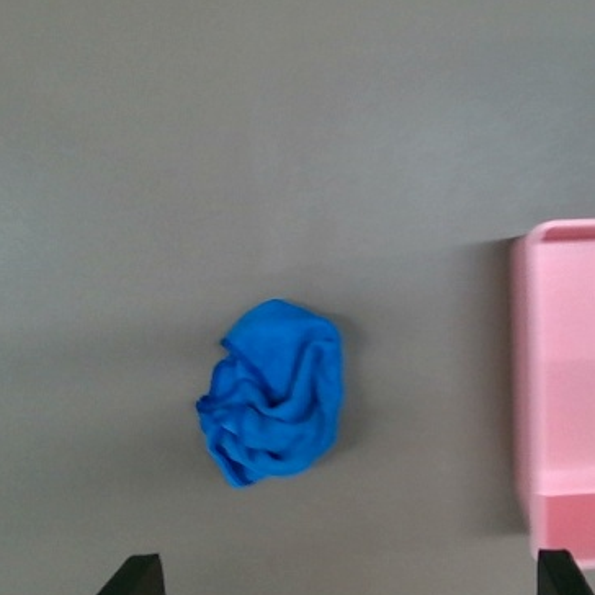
The blue cloth: how long?
Answer: I'd say 150 millimeters.
Do you know how wide the blue cloth is?
Answer: 103 millimeters, roughly.
What's the depth of the blue cloth in this frame?
Answer: 468 millimeters from the camera.
